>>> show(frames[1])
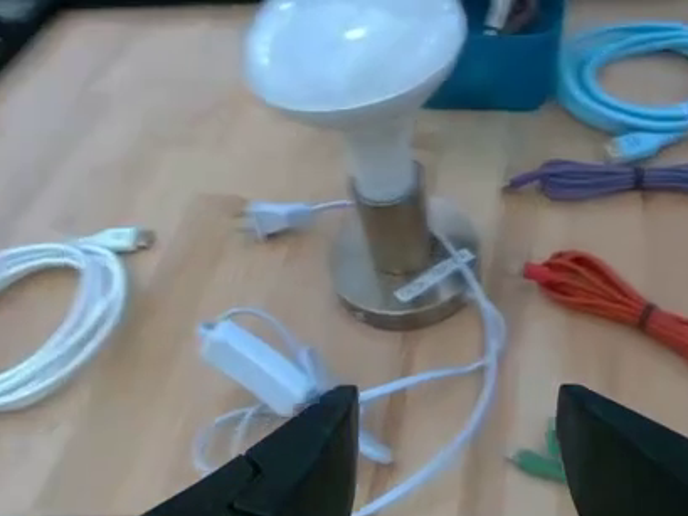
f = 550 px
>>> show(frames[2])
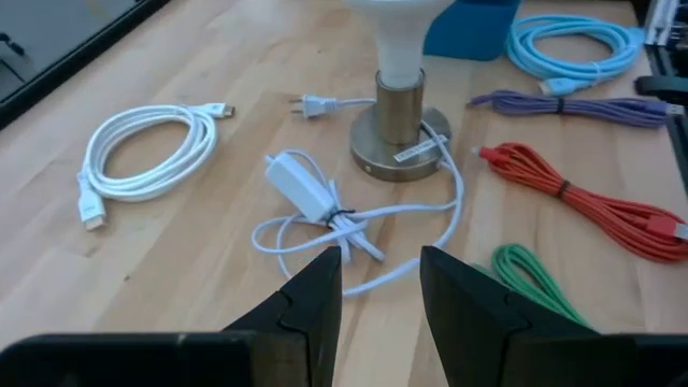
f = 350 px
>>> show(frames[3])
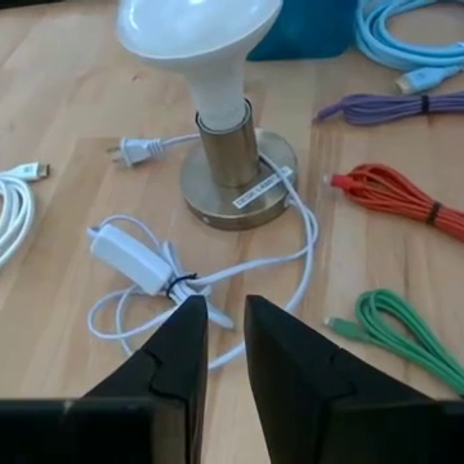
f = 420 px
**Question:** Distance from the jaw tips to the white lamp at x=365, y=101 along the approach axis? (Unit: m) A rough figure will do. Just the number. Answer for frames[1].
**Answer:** 0.12

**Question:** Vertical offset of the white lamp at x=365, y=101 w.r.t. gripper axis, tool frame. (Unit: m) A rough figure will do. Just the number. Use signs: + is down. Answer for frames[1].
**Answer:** -0.06

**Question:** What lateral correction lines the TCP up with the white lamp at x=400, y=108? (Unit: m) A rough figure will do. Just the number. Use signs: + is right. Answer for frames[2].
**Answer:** 0.03

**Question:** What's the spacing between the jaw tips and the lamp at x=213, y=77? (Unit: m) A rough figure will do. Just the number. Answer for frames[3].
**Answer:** 0.17

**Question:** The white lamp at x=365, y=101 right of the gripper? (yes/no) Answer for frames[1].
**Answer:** no

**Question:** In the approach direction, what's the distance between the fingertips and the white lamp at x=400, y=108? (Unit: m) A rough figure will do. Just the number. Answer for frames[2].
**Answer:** 0.20

